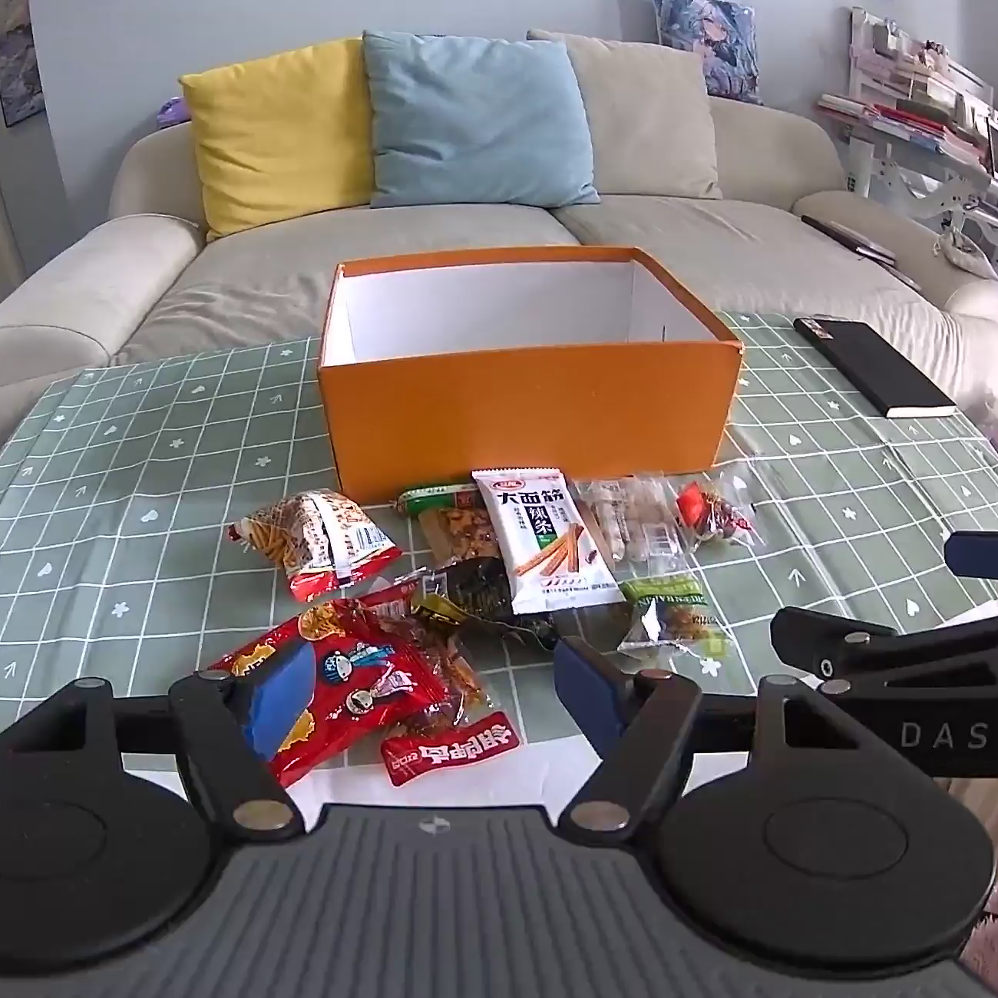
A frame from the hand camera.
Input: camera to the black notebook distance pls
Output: Approximately 50.8 centimeters.
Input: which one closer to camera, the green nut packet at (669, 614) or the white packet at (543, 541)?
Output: The green nut packet.
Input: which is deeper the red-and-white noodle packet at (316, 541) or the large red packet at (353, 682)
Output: The red-and-white noodle packet.
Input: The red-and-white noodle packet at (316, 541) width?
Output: Approximately 6.9 centimeters.
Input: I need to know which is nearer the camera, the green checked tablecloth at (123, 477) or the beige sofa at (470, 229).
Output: The green checked tablecloth.
